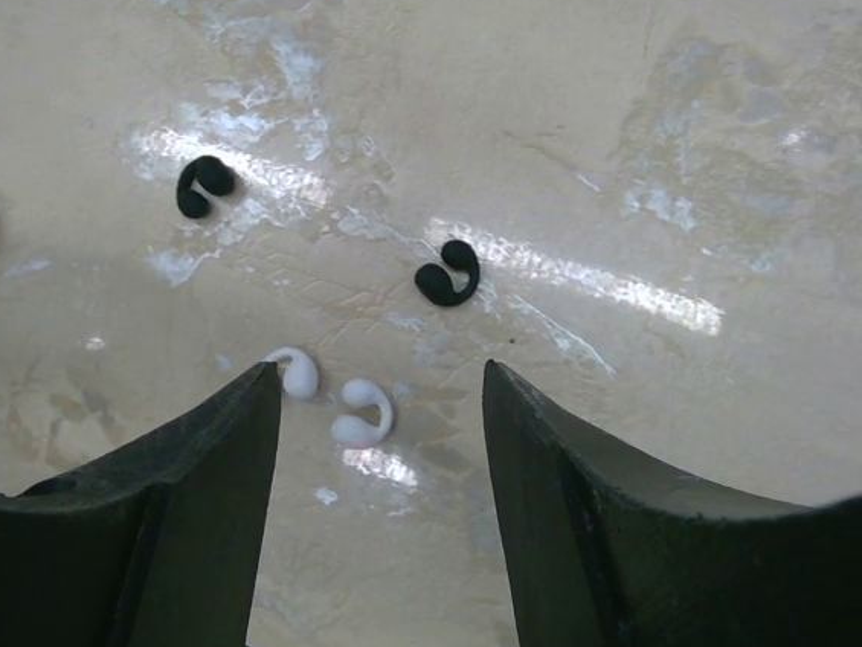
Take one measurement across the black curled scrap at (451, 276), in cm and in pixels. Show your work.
Physical size ≈ 2.5 cm
Opposite edges: (428, 298), (475, 254)
Size in pixels = sqrt((475 - 428)^2 + (298 - 254)^2) = 64 px
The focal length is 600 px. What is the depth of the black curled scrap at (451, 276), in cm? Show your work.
Distance = focal length * physical size / size in pixels = 600 * 2.5 / 64 = 23.4 cm
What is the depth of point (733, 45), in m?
0.235
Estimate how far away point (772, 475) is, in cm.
22.7
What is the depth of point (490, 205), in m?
0.244
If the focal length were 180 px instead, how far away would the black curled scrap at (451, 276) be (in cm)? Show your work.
Distance = focal length * physical size / size in pixels = 180 * 2.5 / 64 = 7.0 cm
